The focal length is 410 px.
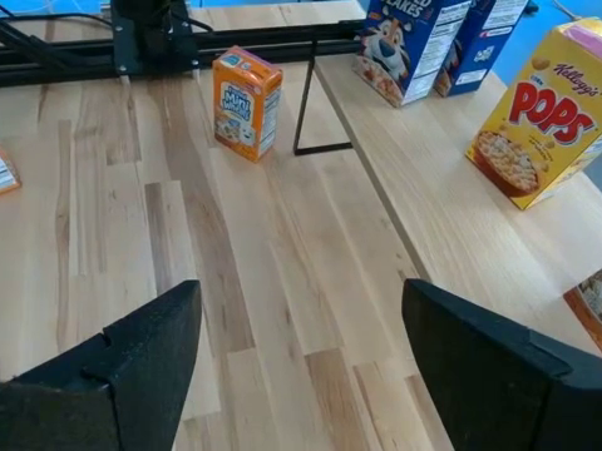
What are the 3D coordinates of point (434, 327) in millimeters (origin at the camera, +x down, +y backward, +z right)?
(22, -91, 29)

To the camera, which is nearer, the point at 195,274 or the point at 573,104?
the point at 573,104

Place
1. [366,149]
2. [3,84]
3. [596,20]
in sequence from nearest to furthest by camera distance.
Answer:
[596,20]
[366,149]
[3,84]

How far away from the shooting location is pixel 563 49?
28.4cm

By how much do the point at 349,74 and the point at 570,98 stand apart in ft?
0.673

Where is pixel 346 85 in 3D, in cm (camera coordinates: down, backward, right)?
(-14.2, -41.8, 4.6)

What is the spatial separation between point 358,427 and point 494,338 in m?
0.344

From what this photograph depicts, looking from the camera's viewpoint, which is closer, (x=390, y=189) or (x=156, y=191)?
(x=390, y=189)

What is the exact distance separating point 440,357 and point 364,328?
1.154 ft

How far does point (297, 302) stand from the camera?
436mm

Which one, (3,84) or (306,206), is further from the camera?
(3,84)

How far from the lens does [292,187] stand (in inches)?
20.68

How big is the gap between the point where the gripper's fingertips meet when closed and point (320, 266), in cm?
35.7

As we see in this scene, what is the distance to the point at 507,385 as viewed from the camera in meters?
0.069

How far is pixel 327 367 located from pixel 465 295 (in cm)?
16.4

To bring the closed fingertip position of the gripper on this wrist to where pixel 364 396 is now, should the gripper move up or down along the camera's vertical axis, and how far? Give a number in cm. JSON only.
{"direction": "down", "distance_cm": 14.4}

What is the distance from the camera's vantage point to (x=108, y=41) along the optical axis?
61.6 centimetres

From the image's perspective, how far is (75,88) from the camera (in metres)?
0.574

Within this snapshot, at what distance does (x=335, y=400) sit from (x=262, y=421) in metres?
0.071

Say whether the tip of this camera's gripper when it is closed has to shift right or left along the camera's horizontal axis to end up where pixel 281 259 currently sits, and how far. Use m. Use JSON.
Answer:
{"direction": "left", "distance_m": 0.025}

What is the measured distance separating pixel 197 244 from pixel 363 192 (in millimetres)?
224

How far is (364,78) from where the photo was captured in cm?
42.8

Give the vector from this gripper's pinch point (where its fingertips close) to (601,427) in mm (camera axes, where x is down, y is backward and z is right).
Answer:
(6, 57, 35)

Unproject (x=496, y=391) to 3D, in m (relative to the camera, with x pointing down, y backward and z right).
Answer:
(0.029, -0.072, 0.033)

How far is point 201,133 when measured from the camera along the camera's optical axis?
1.829 ft

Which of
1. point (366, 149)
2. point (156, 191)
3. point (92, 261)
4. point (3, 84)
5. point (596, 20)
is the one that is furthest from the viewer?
point (3, 84)

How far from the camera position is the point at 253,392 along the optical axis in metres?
0.377
